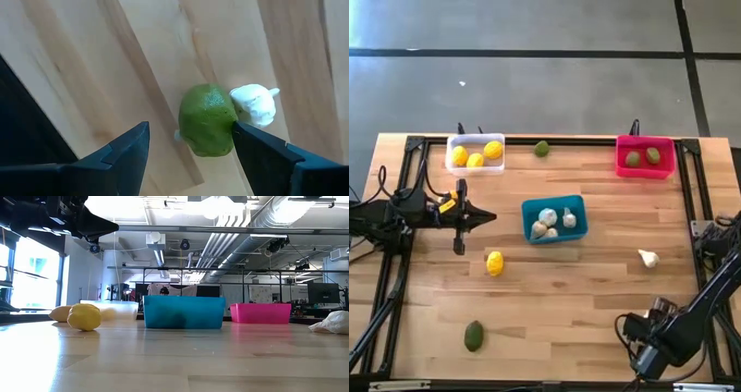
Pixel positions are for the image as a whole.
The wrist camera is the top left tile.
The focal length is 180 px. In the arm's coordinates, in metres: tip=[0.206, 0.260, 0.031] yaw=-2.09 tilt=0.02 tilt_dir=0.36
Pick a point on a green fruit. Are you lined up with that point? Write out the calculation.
Green fruit: at (207, 126)
Going straight down, the gripper lands at: (194, 127)
Gap right in the picture ≈ 0.008 m
Gap up in the picture ≈ 0.001 m
Picture right, in the arm's axes = (cos(yaw), sin(yaw)) = (cos(-2.09), sin(-2.09)) = (-0.496, -0.868)
Picture up, in the arm's axes = (-sin(yaw), cos(yaw)) = (0.868, -0.496)
Move = gap right × picture right + gap up × picture up = 0.008 × (-0.496, -0.868) + 0.001 × (0.868, -0.496) = (-0.003, -0.007) m
Goal = tip + move = (0.206, 0.260) + (-0.003, -0.007) = (0.203, 0.253) m
Length of the move = √((-0.003)² + (-0.007)²) = 0.008 m
Lined up (within 0.02 m)? 0.008 < 0.02, so yes
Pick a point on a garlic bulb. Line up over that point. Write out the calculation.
Garlic bulb: at (254, 105)
Going straight down, the gripper lands at: (194, 127)
Gap right in the picture ≈ 0.041 m
Gap up in the picture ≈ 0.009 m
Picture right, in the arm's axes = (cos(yaw), sin(yaw)) = (cos(-2.09), sin(-2.09)) = (-0.496, -0.868)
Picture up, in the arm's axes = (-sin(yaw), cos(yaw)) = (0.868, -0.496)
Move = gap right × picture right + gap up × picture up = 0.041 × (-0.496, -0.868) + 0.009 × (0.868, -0.496) = (-0.013, -0.040) m
Goal = tip + move = (0.206, 0.260) + (-0.013, -0.040) = (0.193, 0.220) m
Length of the move = √((-0.013)² + (-0.040)²) = 0.042 m
Lined up before moving (within 0.02 m)? 0.042 ≥ 0.02, so no
